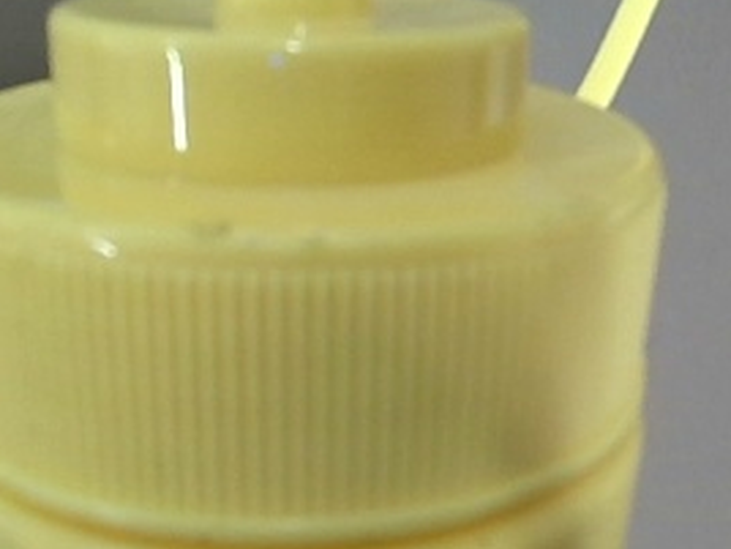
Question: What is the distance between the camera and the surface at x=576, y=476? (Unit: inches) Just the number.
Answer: 11

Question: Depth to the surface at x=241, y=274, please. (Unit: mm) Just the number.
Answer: 68

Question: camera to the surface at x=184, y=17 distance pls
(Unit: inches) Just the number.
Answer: 12

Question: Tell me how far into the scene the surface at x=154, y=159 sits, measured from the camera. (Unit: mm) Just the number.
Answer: 84

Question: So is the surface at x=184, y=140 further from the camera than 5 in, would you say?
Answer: no

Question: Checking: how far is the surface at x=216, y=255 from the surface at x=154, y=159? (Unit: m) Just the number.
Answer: 0.02

